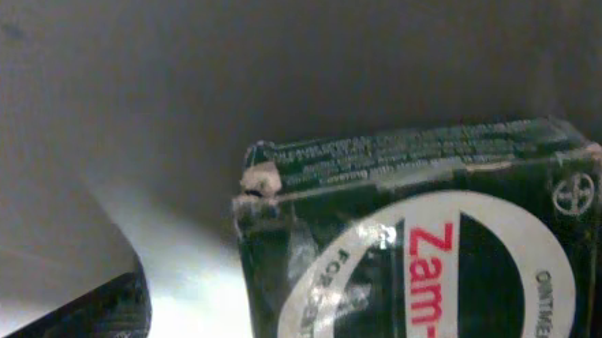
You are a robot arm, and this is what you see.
### What's the spatial distance between the spot at [22, 307] and the spot at [298, 82]?
(1) 15.4 centimeters
(2) 8.4 centimeters
(3) 4.6 centimeters
(4) 28.2 centimeters
(2)

### Straight-line distance, the spot at [210, 171] to the spot at [421, 78]?
(1) 3.0 centimeters
(2) 5.2 centimeters
(2)

### whether the spot at [582, 330] is farther from the viewer than the spot at [210, 171]
(1) Yes
(2) No
(2)

### For this image, is the spot at [22, 307] less than 20 centimeters away from the camera?
(1) No
(2) Yes
(2)

### If I drew a straight line from the spot at [302, 329] to the spot at [582, 330], how long would it be?
(1) 5.4 centimeters
(2) 3.2 centimeters
(1)

### How far away does the spot at [302, 329] sit from the point where this was shot?
(1) 0.9 centimeters
(2) 1.9 centimeters
(3) 4.0 centimeters
(4) 8.3 centimeters
(4)

### Find the distance between the spot at [298, 82] and the camera.
(1) 5.5 centimeters
(2) 9.7 centimeters
(2)

### What's the depth to the spot at [421, 78]?
(1) 9.7 centimeters
(2) 4.5 centimeters
(3) 2.1 centimeters
(4) 1.0 centimeters
(1)

